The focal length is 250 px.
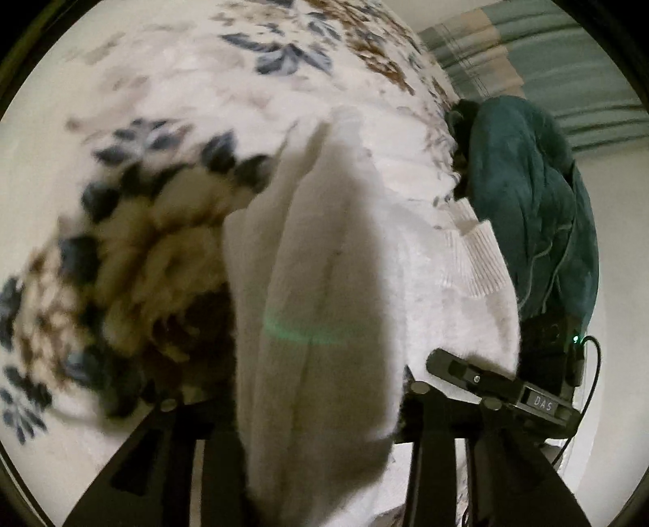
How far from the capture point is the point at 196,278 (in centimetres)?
10.0

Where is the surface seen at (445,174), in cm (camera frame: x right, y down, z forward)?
(14.6, -12.0, 26.3)

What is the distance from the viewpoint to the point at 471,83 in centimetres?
55.4

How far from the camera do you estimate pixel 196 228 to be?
0.333 feet

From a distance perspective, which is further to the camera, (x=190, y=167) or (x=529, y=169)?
(x=529, y=169)

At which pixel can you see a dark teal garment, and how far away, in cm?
(535, 202), 24.5 cm

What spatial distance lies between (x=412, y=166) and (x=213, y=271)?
8.17 inches

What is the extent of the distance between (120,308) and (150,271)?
21 mm

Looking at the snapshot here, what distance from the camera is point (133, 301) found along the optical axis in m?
0.081

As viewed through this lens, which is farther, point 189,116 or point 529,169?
point 529,169

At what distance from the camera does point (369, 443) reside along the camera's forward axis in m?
0.059

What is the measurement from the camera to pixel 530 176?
0.254 meters

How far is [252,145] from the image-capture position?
0.395 feet

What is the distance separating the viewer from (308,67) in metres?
0.146

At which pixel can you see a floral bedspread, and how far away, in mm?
(170, 134), 90 mm

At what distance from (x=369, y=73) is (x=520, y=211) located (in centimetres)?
26.0

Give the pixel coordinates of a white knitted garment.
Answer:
(324,307)

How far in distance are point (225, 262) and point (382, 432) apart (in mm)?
94

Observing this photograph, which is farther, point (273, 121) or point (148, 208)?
point (273, 121)

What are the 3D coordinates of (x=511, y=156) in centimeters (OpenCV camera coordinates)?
(27.8, -17.5, 26.7)
